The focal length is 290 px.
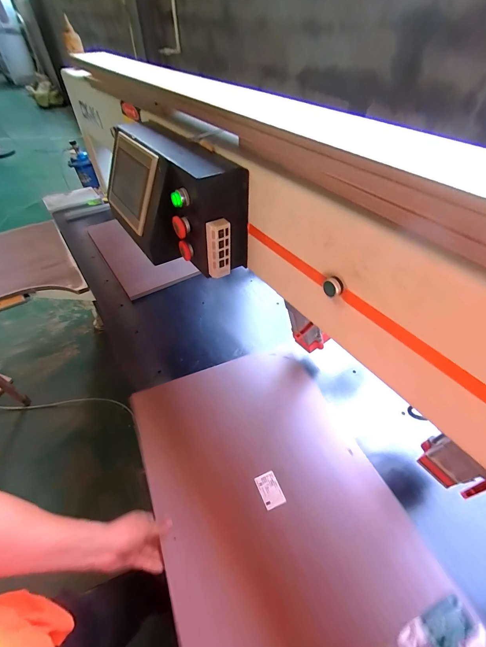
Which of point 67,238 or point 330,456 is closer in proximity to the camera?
point 330,456

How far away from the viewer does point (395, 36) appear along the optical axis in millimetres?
1195

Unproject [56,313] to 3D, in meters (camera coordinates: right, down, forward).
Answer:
(-1.300, -0.070, 2.031)

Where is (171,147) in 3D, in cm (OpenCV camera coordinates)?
(-12.8, -31.7, 53.2)

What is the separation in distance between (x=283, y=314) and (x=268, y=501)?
2.321 ft

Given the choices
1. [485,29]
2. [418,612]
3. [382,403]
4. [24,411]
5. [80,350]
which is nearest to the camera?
[418,612]

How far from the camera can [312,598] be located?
47.2 cm

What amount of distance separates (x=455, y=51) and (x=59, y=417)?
225.6cm

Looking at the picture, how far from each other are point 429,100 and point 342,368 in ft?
3.560

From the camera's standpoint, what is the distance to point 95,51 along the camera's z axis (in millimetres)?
1097

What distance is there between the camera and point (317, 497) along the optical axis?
22.13 inches

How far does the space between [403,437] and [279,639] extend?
57.9 cm

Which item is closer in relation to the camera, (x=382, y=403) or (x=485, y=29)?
(x=382, y=403)

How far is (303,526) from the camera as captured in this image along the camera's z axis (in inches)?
21.24

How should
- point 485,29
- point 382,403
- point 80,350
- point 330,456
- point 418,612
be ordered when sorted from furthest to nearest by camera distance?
point 80,350 > point 485,29 > point 382,403 > point 330,456 > point 418,612

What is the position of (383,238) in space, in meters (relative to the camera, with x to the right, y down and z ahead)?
(0.165, -0.100, 0.349)

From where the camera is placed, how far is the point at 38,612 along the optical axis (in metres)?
0.402

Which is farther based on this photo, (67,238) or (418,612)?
(67,238)

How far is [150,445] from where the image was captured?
1.976 feet

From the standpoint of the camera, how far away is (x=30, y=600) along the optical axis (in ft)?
1.358

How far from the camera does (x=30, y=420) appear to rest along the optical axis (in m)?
1.499

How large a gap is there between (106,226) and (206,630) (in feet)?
4.332

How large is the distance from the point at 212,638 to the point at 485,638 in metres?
0.411
